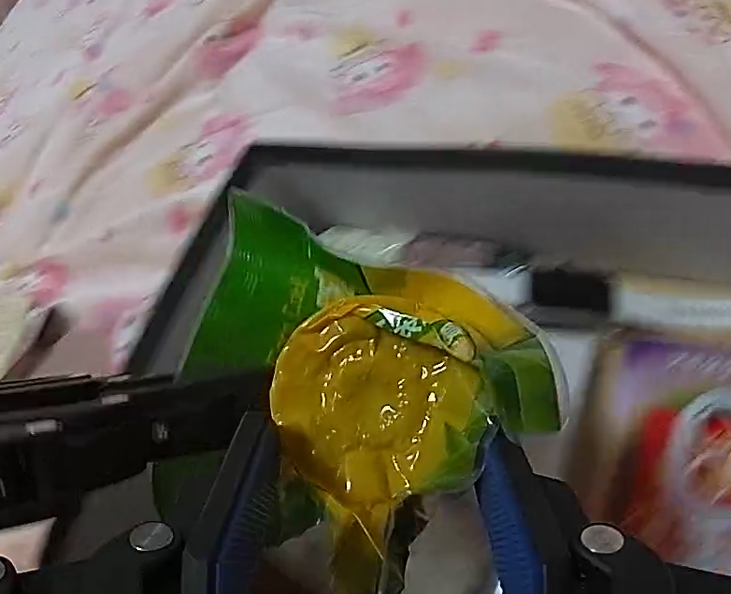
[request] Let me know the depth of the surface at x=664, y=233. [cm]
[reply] around 22.1 cm
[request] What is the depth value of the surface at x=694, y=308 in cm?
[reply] around 23.6 cm
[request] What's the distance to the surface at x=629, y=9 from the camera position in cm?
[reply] around 32.3 cm
